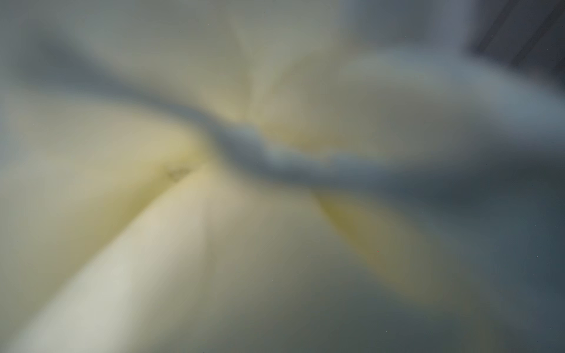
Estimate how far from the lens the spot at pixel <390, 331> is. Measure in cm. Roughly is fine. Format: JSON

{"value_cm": 8}

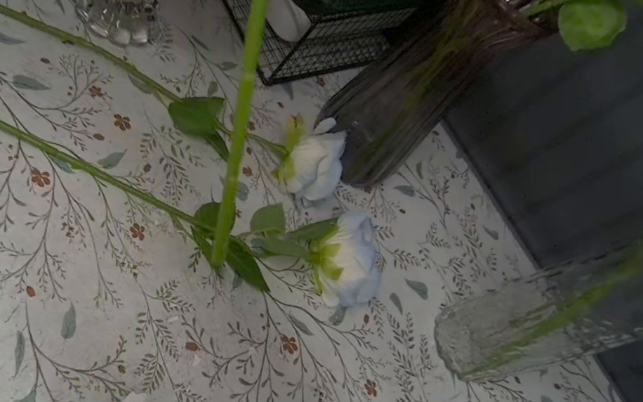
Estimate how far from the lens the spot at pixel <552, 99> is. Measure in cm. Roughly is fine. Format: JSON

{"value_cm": 67}

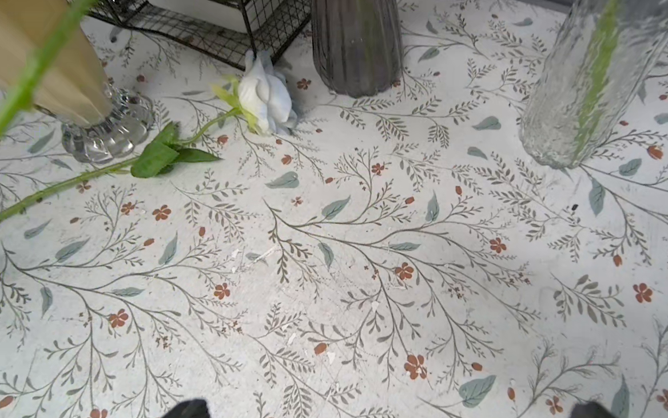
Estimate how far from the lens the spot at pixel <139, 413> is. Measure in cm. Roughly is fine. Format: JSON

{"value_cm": 33}

